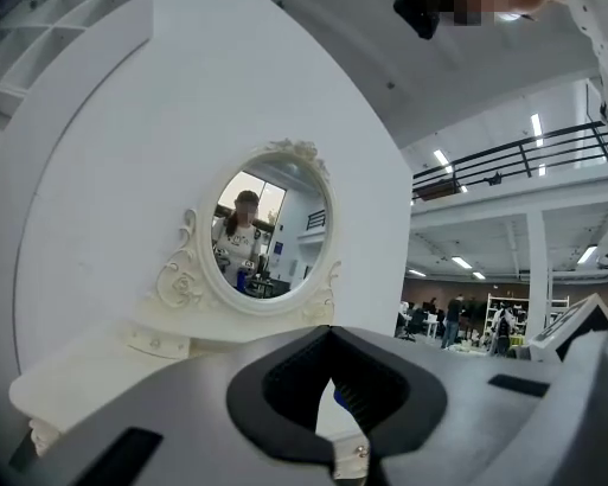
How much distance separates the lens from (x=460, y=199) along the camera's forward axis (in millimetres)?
2204

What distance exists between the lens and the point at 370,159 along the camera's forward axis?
3.134ft

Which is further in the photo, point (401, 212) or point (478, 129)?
point (478, 129)

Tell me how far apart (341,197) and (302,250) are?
31.3cm

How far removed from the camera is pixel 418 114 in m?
3.144

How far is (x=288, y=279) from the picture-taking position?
27.91 inches

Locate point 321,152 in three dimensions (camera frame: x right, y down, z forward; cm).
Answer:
(7.4, -42.0, 77.3)

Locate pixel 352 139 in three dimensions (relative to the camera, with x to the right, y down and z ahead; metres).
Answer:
(0.257, -0.581, 0.887)

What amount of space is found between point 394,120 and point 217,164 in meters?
4.893

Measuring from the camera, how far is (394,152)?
3.694ft

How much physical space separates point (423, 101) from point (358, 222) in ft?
14.414

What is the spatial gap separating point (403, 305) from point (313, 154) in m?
6.394

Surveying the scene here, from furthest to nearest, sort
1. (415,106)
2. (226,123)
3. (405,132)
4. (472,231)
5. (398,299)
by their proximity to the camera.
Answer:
(405,132)
(415,106)
(472,231)
(398,299)
(226,123)

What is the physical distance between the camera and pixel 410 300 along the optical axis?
5.621 meters

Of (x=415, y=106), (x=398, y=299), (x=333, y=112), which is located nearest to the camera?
(x=333, y=112)

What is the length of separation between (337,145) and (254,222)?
56.3 cm

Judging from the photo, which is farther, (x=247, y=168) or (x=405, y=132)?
(x=405, y=132)

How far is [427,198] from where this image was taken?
304.7 centimetres

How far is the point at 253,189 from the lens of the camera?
66.3 centimetres

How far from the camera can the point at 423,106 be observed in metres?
2.928

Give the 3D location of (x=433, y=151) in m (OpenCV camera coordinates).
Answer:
(3.397, -2.506, 3.735)

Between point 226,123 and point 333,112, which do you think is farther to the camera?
point 333,112

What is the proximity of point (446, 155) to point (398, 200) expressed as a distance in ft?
14.728
